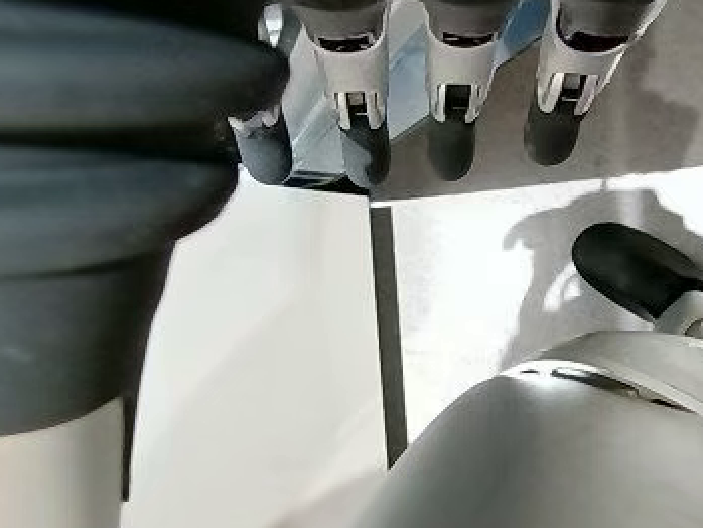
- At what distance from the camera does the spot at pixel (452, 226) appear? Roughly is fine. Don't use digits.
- seven hundred seventy-one millimetres
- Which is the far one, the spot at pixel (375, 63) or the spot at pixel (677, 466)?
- the spot at pixel (375, 63)
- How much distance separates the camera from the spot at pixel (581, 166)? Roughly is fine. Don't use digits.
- six hundred ninety millimetres
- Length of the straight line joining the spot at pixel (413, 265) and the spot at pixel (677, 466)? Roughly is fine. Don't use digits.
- seven hundred twelve millimetres
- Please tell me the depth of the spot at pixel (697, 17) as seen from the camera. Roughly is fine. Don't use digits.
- six hundred thirty-four millimetres
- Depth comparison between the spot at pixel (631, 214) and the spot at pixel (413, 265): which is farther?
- the spot at pixel (413, 265)
